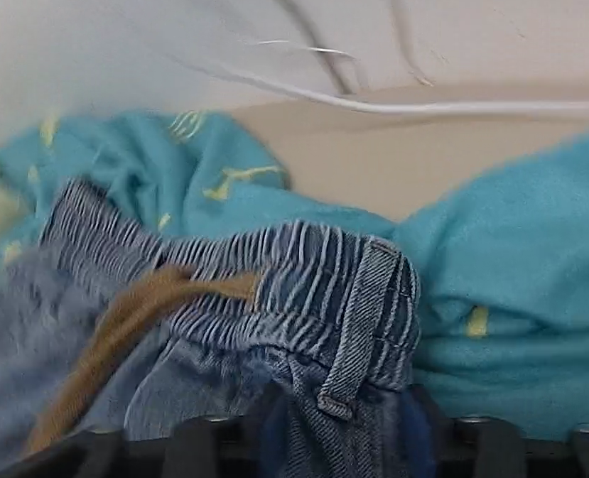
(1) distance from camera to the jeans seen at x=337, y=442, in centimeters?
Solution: 13.3 cm
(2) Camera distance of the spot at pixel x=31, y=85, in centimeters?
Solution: 64.8 cm
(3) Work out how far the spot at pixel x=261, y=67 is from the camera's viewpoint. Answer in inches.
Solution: 17.4 in
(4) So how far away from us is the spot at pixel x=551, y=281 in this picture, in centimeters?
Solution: 17.1 cm
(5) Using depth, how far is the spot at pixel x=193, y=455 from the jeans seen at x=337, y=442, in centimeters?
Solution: 6.2 cm
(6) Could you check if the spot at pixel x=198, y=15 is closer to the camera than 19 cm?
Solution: No
